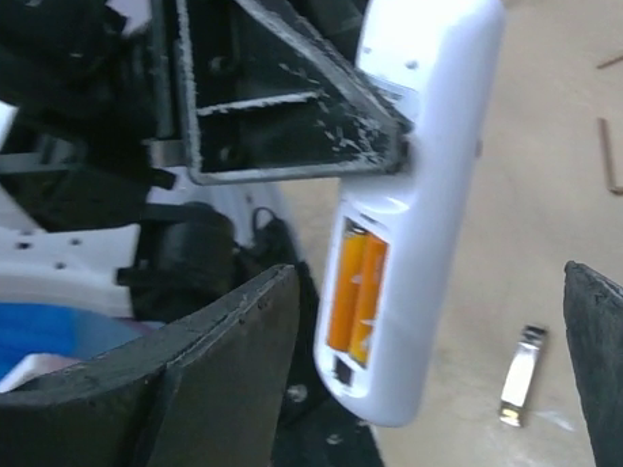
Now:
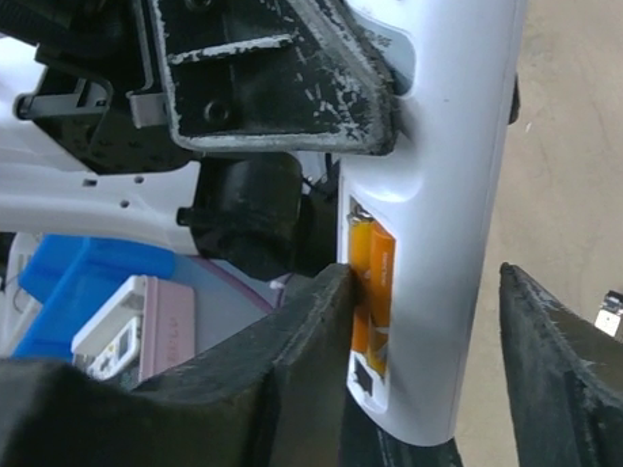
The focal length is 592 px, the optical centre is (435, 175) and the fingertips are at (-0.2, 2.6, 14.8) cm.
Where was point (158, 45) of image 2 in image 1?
[183, 100]
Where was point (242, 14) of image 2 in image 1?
[259, 78]
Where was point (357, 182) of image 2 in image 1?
[359, 201]
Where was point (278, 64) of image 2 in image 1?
[298, 115]
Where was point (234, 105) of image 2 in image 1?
[243, 150]
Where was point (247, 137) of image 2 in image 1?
[269, 170]
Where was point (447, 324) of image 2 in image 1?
[419, 325]
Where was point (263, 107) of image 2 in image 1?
[276, 149]
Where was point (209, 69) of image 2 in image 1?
[226, 122]
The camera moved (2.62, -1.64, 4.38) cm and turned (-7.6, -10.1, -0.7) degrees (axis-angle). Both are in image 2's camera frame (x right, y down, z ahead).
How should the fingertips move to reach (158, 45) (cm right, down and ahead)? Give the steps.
In image 1: (183, 100)
Lens distortion: small
With the camera's turn undone = (183, 100) rotated by (7.6, 10.1, 0.7) degrees = (296, 22)
Shift in x = 296 - 158 = 138 px
Pixels from centre = 296 - 435 = -139 px
Depth = (focal length * move right - pixels from centre * move ahead) / shift = (592 * 2.62 - (-139) * 4.38) / 138 = (1551.04 - (-608.82)) / 138 = 2159.86 / 138 = 15.7 cm
Right of the camera = (x - centre x) * depth / focal length = (158 - 435) * 15.7 / 592 = -7.3 cm
Down from the camera = (y - centre y) * depth / focal length = (45 - 175) * 15.7 / 592 = -3.4 cm
Offset = (right, down, depth) - fingertips = (-7.3, -3.4, 15.7) - (-0.2, 2.6, 14.8) = (-7.1, -6.0, 0.9) cm
Would the fingertips close on that exact spot? no
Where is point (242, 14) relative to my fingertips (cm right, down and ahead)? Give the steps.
In image 1: (259, 78)
Lens distortion: small
With the camera's turn undone = (259, 78) rotated by (7.6, 10.1, 0.7) degrees = (366, -2)
Shift in x = 366 - 242 = 124 px
Pixels from centre = 366 - 435 = -69 px
Depth = (focal length * move right - pixels from centre * move ahead) / shift = (592 * 2.62 - (-69) * 4.38) / 124 = (1551.04 - (-302.22)) / 124 = 1853.26 / 124 = 14.9 cm
Right of the camera = (x - centre x) * depth / focal length = (242 - 435) * 14.9 / 592 = -4.9 cm
Down from the camera = (y - centre y) * depth / focal length = (14 - 175) * 14.9 / 592 = -4.1 cm
Offset = (right, down, depth) - fingertips = (-4.9, -4.1, 14.9) - (-0.2, 2.6, 14.8) = (-4.7, -6.7, 0.1) cm
Would the fingertips close on that exact spot? no
